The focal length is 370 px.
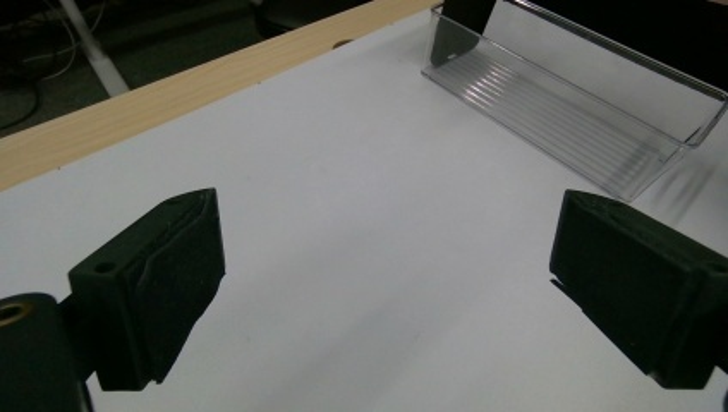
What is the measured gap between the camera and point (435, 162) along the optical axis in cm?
34.8

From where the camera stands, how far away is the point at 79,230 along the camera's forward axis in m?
0.284

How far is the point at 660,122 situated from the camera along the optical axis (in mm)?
368

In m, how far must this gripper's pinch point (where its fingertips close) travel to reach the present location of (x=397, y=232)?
0.191

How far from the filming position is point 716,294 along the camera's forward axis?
6.0cm

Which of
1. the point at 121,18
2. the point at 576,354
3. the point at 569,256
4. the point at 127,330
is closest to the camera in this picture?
the point at 127,330

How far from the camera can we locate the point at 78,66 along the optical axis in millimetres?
1411

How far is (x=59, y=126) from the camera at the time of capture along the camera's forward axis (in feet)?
1.236

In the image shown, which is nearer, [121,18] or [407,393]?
[407,393]

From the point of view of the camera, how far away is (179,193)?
0.311 metres

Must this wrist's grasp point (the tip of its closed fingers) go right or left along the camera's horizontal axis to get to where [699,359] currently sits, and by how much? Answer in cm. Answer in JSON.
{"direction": "right", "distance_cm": 4.9}

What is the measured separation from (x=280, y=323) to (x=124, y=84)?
145.0 centimetres

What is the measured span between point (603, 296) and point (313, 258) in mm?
222

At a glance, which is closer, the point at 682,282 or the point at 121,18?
the point at 682,282

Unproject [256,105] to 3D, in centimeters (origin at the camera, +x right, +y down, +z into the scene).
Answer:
(-11.0, -10.3, 38.1)

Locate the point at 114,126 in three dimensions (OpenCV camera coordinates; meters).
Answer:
(-0.258, -0.083, 0.382)

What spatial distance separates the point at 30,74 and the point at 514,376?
1.834m

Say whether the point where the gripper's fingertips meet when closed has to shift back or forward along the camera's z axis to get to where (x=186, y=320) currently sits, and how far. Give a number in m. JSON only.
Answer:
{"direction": "back", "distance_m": 0.034}

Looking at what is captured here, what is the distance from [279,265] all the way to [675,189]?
14.45 inches

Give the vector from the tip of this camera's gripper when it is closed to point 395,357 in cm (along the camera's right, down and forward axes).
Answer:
(1.1, 9.7, 13.1)

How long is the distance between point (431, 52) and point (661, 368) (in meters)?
0.386

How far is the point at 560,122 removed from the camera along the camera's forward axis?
33.7cm

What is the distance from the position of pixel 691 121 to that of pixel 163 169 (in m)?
0.482

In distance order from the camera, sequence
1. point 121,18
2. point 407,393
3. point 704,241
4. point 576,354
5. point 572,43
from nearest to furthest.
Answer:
1. point 407,393
2. point 576,354
3. point 704,241
4. point 572,43
5. point 121,18

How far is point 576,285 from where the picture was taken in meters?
0.088

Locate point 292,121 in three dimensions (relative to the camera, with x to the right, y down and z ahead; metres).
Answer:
(-0.071, -0.085, 0.370)
